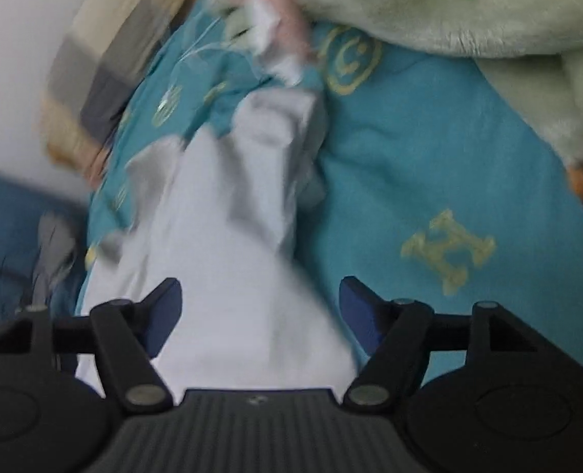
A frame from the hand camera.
| the spot at <414, 162> depth | 251 millimeters |
| the spot at <337, 8> camera depth | 167 millimeters |
| distance from the spot at <374, 213> to the spot at <125, 137> | 624 millimeters |
| distance from the spot at <35, 144> to the spot at <173, 79> | 740 millimeters |
| farther target (the spot at <125, 137>, the spot at <374, 213>) | The spot at <125, 137> |
